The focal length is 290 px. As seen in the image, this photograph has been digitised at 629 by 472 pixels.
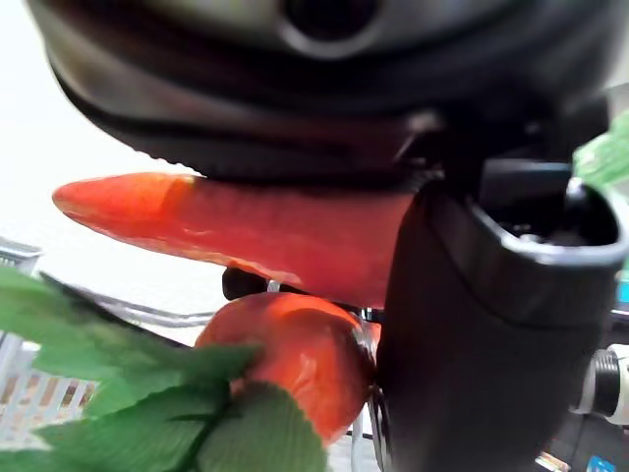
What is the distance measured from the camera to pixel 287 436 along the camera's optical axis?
57mm

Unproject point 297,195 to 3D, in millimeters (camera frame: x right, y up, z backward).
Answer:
(-7, 14, -72)

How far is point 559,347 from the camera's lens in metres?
0.044

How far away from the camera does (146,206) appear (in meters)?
0.085

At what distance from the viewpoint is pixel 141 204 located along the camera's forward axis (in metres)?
0.085

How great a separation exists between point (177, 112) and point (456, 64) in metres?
0.046

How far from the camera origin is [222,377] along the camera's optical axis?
6.6 centimetres

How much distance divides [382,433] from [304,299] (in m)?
0.038

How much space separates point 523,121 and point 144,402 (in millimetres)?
86

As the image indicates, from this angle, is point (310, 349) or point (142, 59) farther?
point (310, 349)

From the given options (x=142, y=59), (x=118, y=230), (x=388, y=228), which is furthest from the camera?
(x=118, y=230)

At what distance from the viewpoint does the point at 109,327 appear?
8.8 centimetres

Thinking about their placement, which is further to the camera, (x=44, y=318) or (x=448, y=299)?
(x=44, y=318)

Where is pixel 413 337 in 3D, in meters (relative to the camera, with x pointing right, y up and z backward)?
(0.017, -0.016, -0.058)

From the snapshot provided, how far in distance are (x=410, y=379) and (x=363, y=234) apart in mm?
32

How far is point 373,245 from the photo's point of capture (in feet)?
0.220

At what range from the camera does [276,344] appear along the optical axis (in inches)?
2.71
